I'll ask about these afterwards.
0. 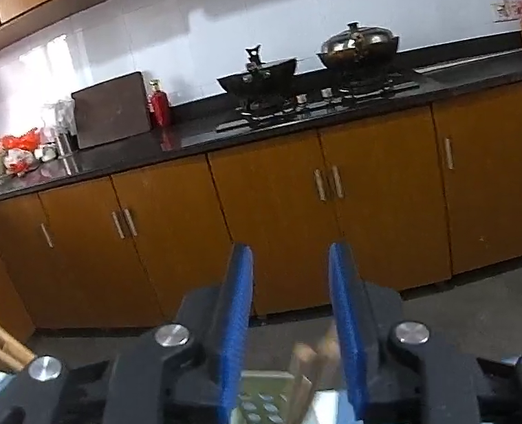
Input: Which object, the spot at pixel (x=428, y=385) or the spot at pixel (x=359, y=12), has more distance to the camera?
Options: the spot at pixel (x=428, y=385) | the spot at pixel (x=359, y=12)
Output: the spot at pixel (x=359, y=12)
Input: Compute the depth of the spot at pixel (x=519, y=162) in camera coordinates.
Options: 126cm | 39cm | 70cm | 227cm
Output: 126cm
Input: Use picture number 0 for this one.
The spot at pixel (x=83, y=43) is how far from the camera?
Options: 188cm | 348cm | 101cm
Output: 188cm
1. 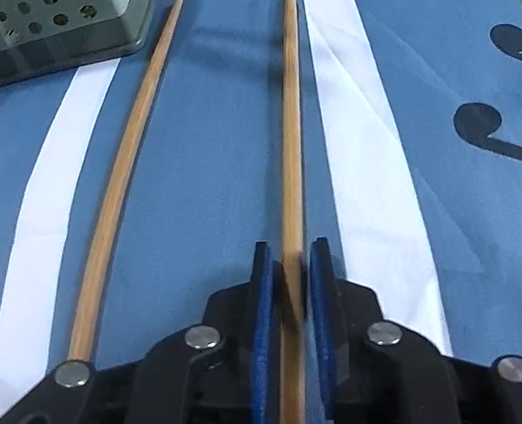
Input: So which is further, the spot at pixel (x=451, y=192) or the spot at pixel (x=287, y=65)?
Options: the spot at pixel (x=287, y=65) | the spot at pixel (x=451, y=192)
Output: the spot at pixel (x=287, y=65)
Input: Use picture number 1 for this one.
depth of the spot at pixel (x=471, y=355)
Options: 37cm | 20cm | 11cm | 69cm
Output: 11cm
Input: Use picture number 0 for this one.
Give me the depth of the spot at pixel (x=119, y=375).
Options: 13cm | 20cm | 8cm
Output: 8cm
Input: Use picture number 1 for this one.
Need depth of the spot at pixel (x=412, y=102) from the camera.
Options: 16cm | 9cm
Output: 16cm
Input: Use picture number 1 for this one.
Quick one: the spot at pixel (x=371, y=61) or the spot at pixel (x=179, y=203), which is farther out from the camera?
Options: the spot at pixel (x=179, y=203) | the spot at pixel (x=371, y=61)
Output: the spot at pixel (x=371, y=61)
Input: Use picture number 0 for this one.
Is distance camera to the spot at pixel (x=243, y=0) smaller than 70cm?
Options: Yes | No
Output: No
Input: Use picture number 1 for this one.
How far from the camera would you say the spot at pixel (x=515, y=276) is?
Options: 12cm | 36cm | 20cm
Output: 12cm
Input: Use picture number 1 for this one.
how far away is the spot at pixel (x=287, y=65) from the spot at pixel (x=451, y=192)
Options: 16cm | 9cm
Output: 9cm
